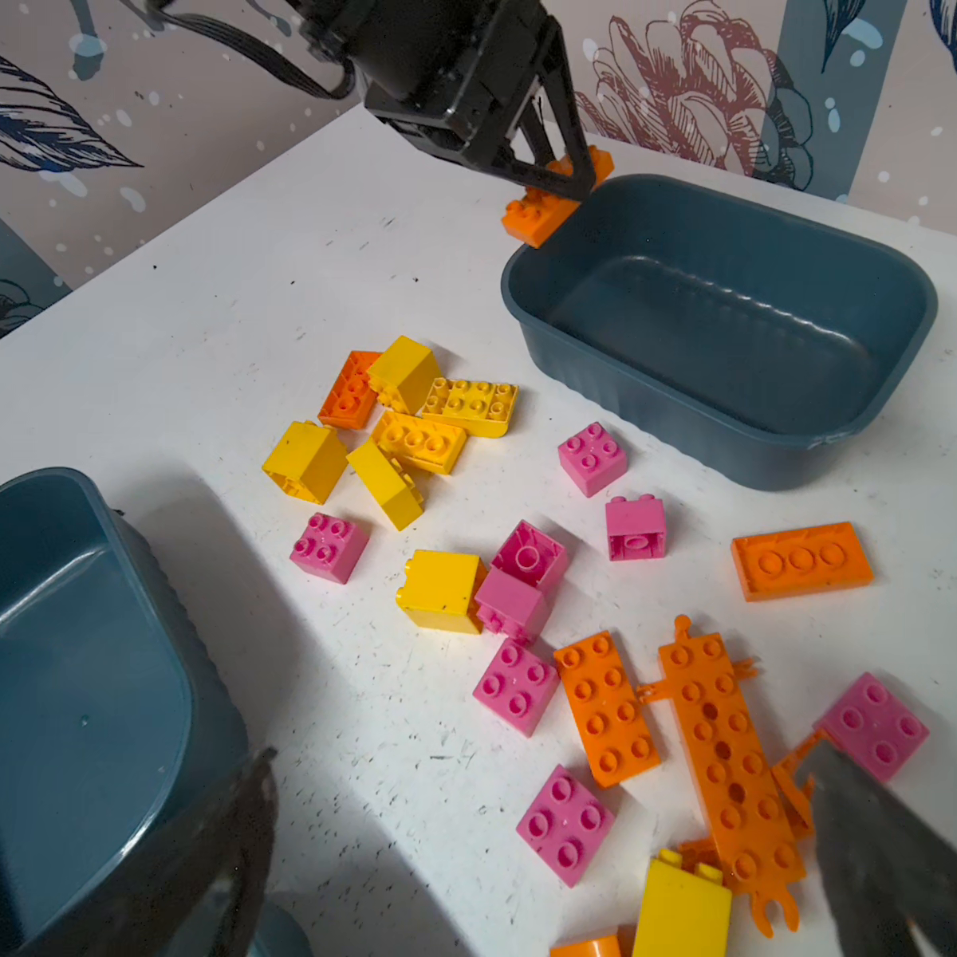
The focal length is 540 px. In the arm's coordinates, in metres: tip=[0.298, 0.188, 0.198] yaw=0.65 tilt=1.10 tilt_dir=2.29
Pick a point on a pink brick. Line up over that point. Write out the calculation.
Pink brick: at (332, 543)
Spot straight below the gripper: (596, 839)
Offset right in the picture: about -0.151 m
Offset up in the picture: about 0.144 m
Picture right, in the arm's axes = (cos(yaw), sin(yaw)) = (cos(0.65), sin(0.65)) = (0.796, 0.605)
Picture up, in the arm's axes = (-sin(yaw), cos(yaw)) = (-0.605, 0.796)
Move = offset right * picture right + offset up * picture up = -0.151 * (0.796, 0.605) + 0.144 * (-0.605, 0.796) = (-0.207, 0.023) m
New position = tip + move = (0.298, 0.188) + (-0.207, 0.023) = (0.091, 0.211) m
Distance to move = sqrt((-0.207)^2 + 0.023^2) = 0.208 m
Lined up already (within 0.02 m)? 0.208 >= 0.02, so no
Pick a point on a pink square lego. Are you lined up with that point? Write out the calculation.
Pink square lego: at (869, 722)
Spot straight below the gripper: (596, 839)
Offset right in the picture: about 0.122 m
Offset up in the picture: about 0.039 m
Picture right, in the arm's axes = (cos(yaw), sin(yaw)) = (cos(0.65), sin(0.65)) = (0.796, 0.605)
Picture up, in the arm's axes = (-sin(yaw), cos(yaw)) = (-0.605, 0.796)
Move = offset right * picture right + offset up * picture up = 0.122 * (0.796, 0.605) + 0.039 * (-0.605, 0.796) = (0.074, 0.105) m
New position = tip + move = (0.298, 0.188) + (0.074, 0.105) = (0.372, 0.293) m
Distance to move = sqrt(0.074^2 + 0.105^2) = 0.128 m
Lined up (within 0.02 m)? 0.128 >= 0.02, so no
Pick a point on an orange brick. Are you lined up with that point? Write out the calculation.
Orange brick: at (811, 560)
Spot straight below the gripper: (596, 839)
Offset right in the picture: about 0.120 m
Offset up in the picture: about 0.115 m
Picture right, in the arm's axes = (cos(yaw), sin(yaw)) = (cos(0.65), sin(0.65)) = (0.796, 0.605)
Picture up, in the arm's axes = (-sin(yaw), cos(yaw)) = (-0.605, 0.796)
Move = offset right * picture right + offset up * picture up = 0.120 * (0.796, 0.605) + 0.115 * (-0.605, 0.796) = (0.026, 0.164) m
New position = tip + move = (0.298, 0.188) + (0.026, 0.164) = (0.324, 0.352) m
Distance to move = sqrt(0.026^2 + 0.164^2) = 0.166 m
Lined up (within 0.02 m)? 0.166 >= 0.02, so no
